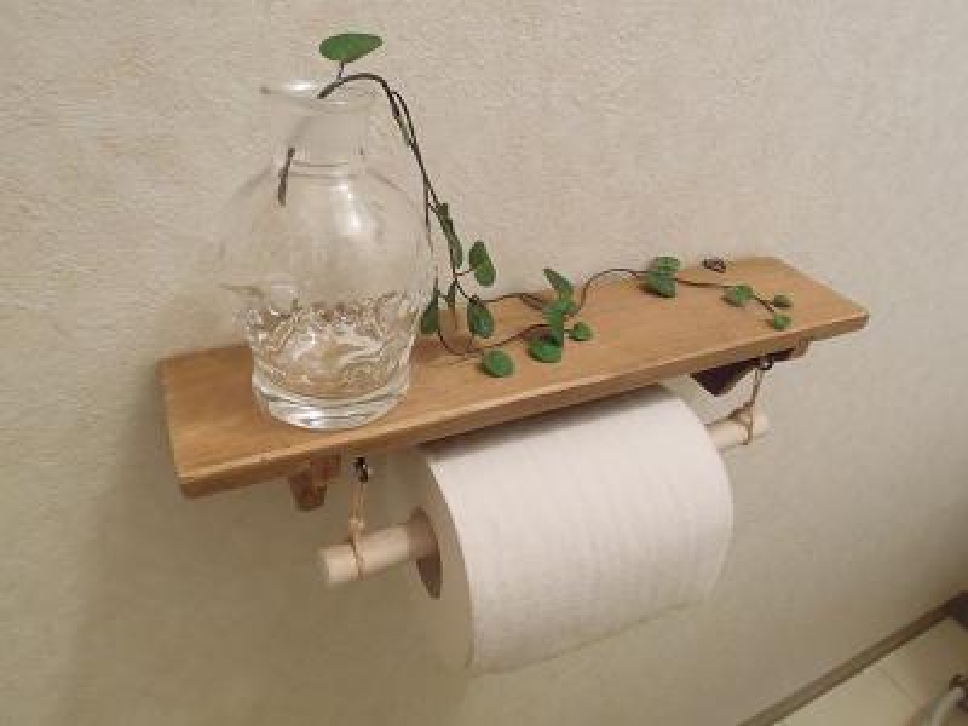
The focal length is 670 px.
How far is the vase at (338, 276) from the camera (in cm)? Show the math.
Opposite edges: (340, 90), (311, 431)
Real size: about 9.7 cm
Apparent size = sqrt((340 - 311)^2 + (431 - 90)^2) = 342 px
Distance from the camera = focal length * real size / apparent size = 670 * 9.7 / 342 = 19.0 cm
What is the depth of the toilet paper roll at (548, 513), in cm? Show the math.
Opposite edges: (417, 569), (732, 490)
Real size: about 13.8 cm
Apparent size = sqrt((732 - 417)^2 + (569 - 490)^2) = 325 px
Distance from the camera = focal length * real size / apparent size = 670 * 13.8 / 325 = 28.4 cm
